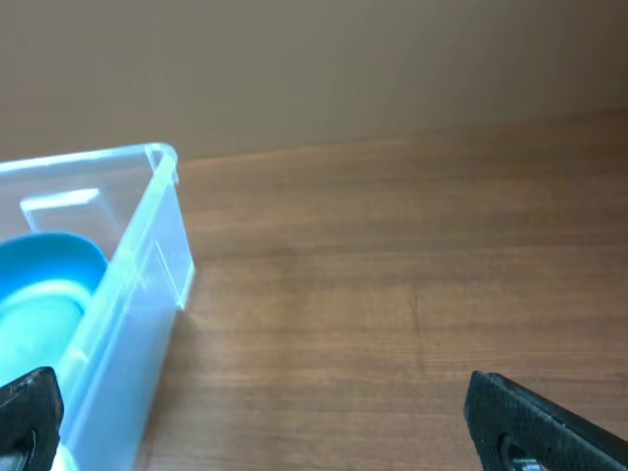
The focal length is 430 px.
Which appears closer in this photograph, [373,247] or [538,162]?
[373,247]

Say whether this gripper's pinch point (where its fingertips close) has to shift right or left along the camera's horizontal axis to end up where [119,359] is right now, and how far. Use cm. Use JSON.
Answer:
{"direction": "left", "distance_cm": 11.9}

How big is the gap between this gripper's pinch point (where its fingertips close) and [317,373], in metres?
0.26

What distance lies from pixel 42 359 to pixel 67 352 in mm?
178

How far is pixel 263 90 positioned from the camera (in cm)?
58.1

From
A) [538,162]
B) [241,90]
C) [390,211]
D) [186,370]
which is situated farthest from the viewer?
[241,90]

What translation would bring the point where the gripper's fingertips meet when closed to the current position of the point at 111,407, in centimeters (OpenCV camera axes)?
(-12.0, 7.6, 16.5)

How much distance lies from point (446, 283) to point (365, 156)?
0.809 ft

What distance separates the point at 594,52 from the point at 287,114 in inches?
15.50

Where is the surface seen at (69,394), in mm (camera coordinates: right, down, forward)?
(-121, 79, 199)

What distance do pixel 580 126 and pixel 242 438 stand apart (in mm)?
567

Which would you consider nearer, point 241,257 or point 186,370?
point 186,370

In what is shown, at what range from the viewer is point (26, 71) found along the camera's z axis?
1.818ft

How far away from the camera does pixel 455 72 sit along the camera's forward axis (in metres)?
0.57

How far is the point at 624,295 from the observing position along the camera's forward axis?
373 mm

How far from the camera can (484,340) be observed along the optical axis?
35.0 centimetres

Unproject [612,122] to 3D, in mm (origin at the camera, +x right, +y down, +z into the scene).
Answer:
(386, -147, 584)

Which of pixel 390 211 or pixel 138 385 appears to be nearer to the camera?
pixel 138 385

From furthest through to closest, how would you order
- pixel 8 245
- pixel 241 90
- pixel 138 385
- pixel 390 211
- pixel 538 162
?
pixel 241 90, pixel 538 162, pixel 390 211, pixel 8 245, pixel 138 385

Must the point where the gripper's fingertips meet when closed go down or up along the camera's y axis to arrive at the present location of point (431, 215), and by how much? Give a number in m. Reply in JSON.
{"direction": "up", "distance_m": 0.057}

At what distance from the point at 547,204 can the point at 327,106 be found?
0.30 metres

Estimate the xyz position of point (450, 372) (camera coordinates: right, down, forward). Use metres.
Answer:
(0.102, 0.103, 0.331)

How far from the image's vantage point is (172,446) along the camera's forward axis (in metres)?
0.30

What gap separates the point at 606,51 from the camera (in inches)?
21.95

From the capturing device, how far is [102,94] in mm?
579

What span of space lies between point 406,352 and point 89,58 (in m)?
0.54

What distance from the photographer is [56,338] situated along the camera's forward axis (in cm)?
36.0
